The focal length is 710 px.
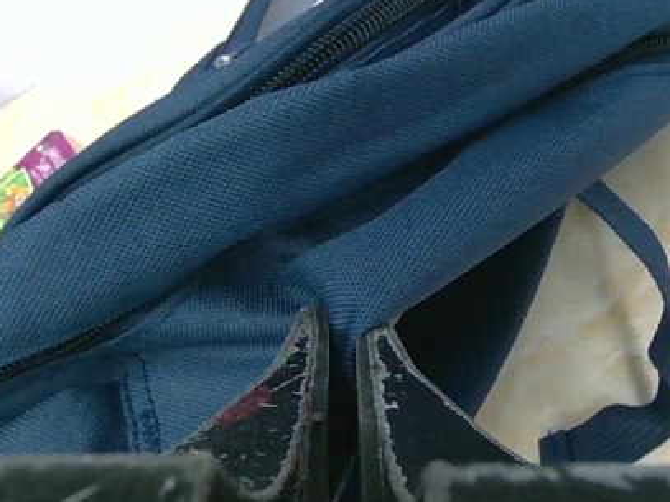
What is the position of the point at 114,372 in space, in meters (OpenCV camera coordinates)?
(-0.051, 0.028, 0.168)

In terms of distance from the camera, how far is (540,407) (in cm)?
30.6

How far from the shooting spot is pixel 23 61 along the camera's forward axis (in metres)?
0.718

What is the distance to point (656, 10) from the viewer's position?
0.517 feet

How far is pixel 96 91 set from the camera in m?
0.668

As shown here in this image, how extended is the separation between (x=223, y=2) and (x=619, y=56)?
20.61 inches

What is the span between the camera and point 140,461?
1.39 inches

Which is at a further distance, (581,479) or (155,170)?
(155,170)

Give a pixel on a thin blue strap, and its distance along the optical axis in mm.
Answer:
(667, 330), 284 mm

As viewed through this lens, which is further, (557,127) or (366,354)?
(557,127)

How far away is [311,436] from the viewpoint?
3.29 inches

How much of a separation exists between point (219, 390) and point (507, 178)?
0.255 feet

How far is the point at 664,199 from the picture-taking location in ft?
1.053

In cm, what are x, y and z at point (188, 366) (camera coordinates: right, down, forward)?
(-3.2, 2.6, 16.2)

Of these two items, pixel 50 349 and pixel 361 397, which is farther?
pixel 50 349

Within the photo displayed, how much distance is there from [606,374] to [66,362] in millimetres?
223

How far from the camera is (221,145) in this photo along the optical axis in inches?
5.55

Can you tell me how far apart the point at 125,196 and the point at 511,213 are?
8.0cm
